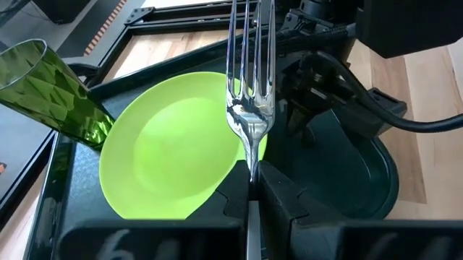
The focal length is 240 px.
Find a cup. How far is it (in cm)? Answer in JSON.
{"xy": [44, 92], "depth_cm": 26.9}
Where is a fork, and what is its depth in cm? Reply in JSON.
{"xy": [249, 107], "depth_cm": 10.9}
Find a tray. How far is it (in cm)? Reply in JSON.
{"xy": [73, 204], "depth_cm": 33.9}
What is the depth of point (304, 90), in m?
0.227
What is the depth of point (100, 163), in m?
0.323
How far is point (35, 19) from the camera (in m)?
3.101
